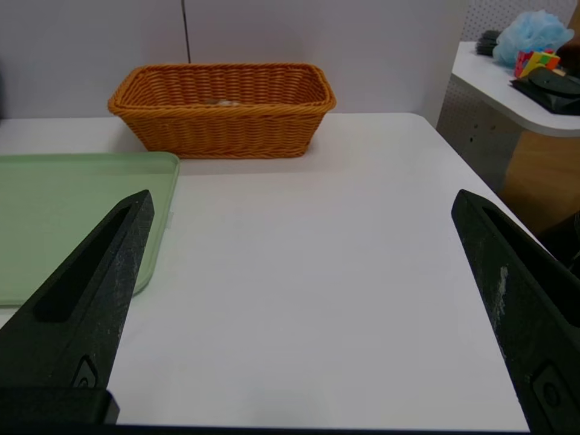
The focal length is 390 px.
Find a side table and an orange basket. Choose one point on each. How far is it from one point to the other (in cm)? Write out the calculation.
Side table: pixel (573, 125), depth ≈ 65.2 cm
Orange basket: pixel (222, 129), depth ≈ 50.6 cm
Offset in the image plane ≈ 57.3 cm
Depth offset = 65.2 − 50.6 = 14.6 cm
Straight-line distance = √(offset in the image plane² + depth offset²) = √(57.3² + 14.6²) = 59.1 cm
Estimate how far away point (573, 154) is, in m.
2.063
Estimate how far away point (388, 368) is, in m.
0.291
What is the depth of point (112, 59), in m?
0.626
